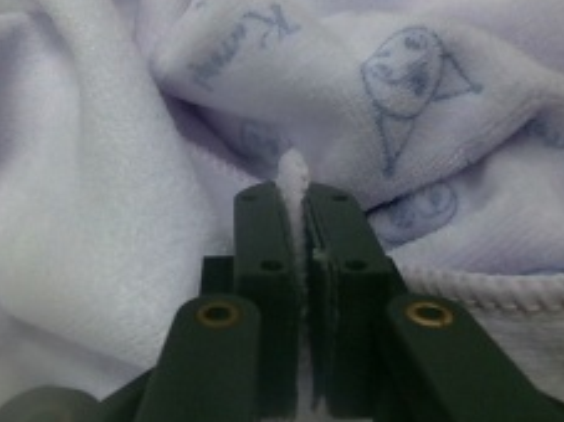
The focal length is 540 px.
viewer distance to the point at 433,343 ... 0.07 m
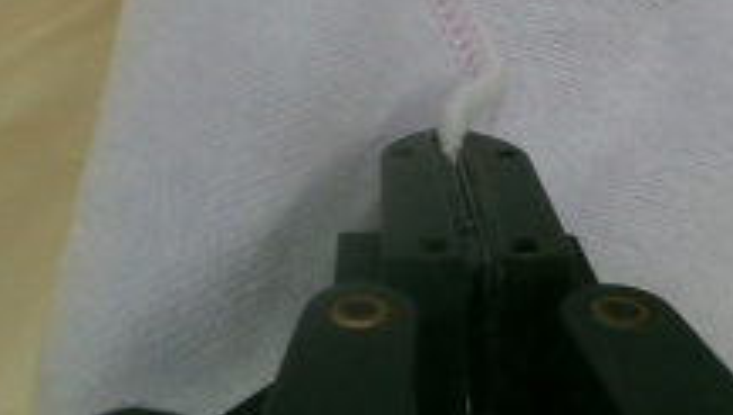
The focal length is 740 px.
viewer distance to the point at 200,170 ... 0.09 m
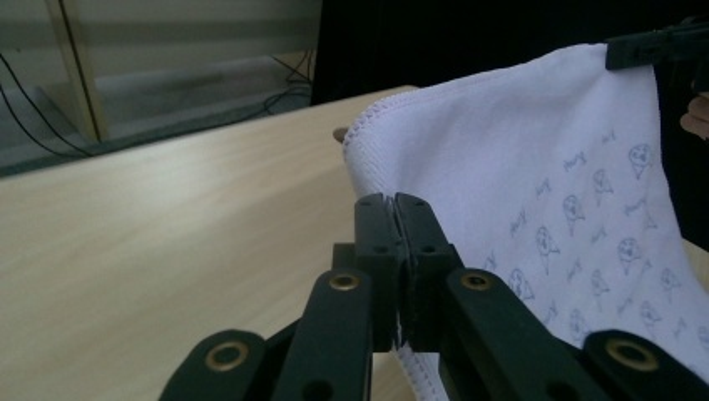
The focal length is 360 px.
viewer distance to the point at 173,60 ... 1.38 m
